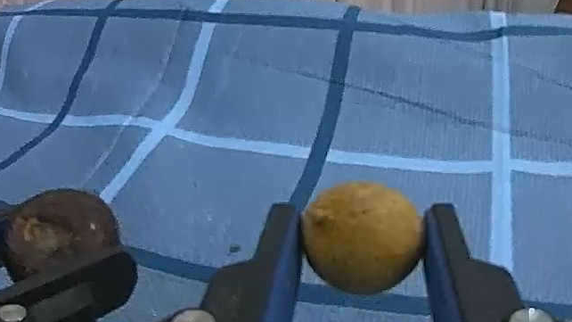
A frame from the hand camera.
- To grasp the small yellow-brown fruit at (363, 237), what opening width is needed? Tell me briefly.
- Best guess: 2.5 cm.
